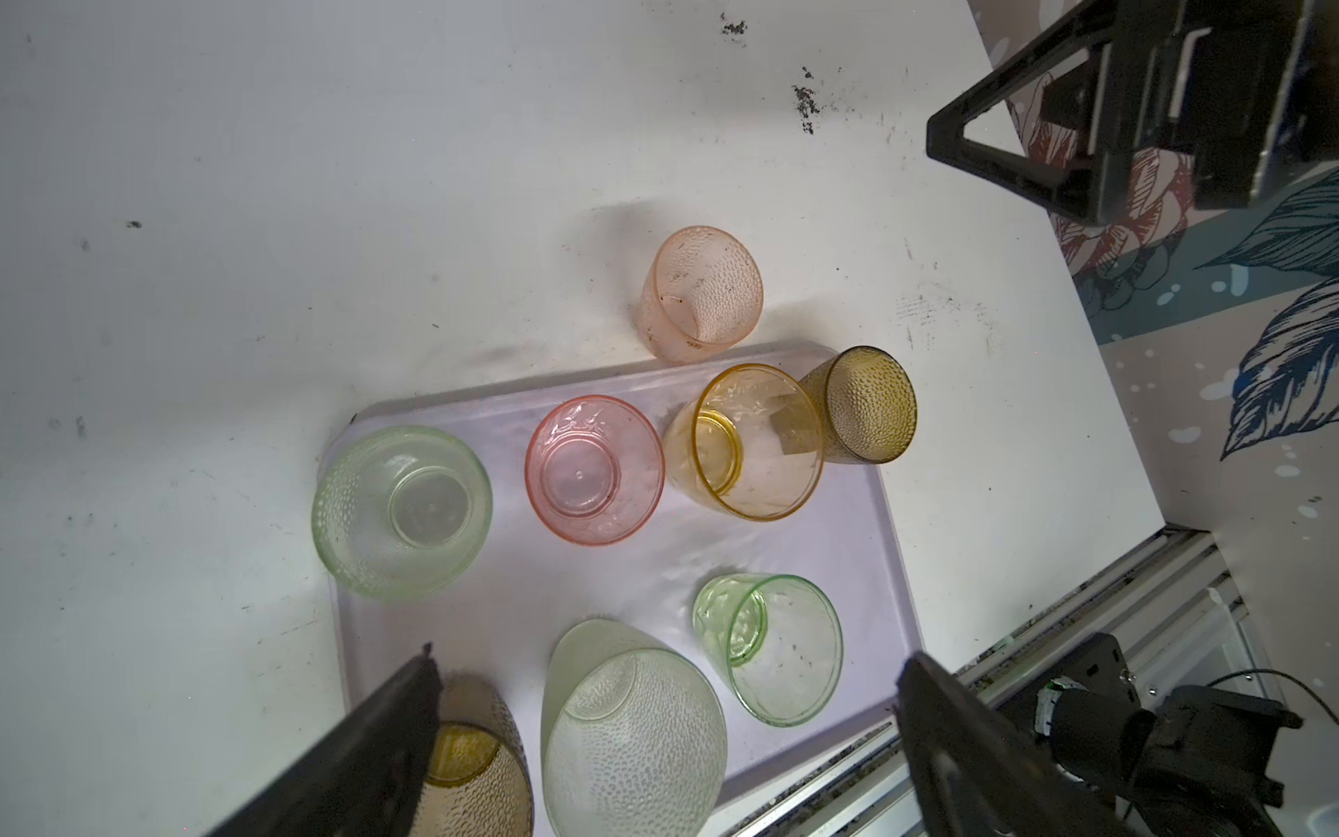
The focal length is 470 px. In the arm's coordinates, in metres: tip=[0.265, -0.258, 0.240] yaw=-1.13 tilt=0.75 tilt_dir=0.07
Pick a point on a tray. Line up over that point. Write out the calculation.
Tray: pixel (537, 582)
Where the gripper would land: (549, 571)
Offset right in the picture ≈ -0.007 m
Offset up in the picture ≈ -0.006 m
Picture right, in the arm's axes = (cos(yaw), sin(yaw)) = (cos(-1.13), sin(-1.13)) = (0.427, -0.904)
Picture up, in the arm's axes = (-sin(yaw), cos(yaw)) = (0.904, 0.427)
Move = offset right × picture right + offset up × picture up = -0.007 × (0.427, -0.904) + (-0.006) × (0.904, 0.427) = (-0.008, 0.004) m
New position = tip + move = (0.265, -0.258) + (-0.008, 0.004) = (0.257, -0.254) m
Distance to move = √((-0.008)² + 0.004²) = 0.009 m
Lined up already (within 0.02 m)? 0.009 < 0.02, so yes
